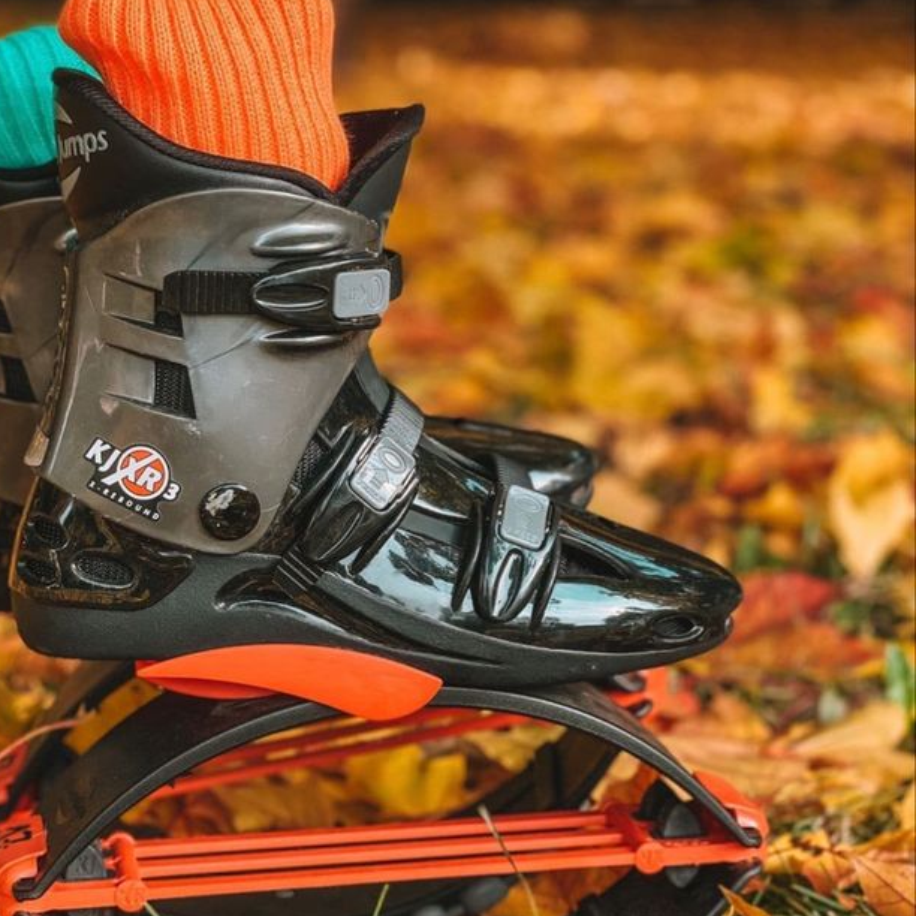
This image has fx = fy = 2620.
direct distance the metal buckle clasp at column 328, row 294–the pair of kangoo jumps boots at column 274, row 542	5 inches
